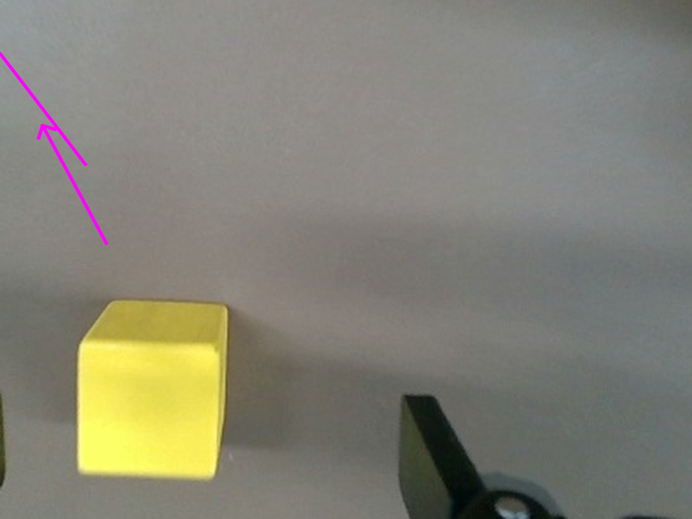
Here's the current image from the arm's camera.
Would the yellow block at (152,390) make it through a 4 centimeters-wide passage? No.
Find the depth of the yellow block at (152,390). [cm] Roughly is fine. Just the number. 23
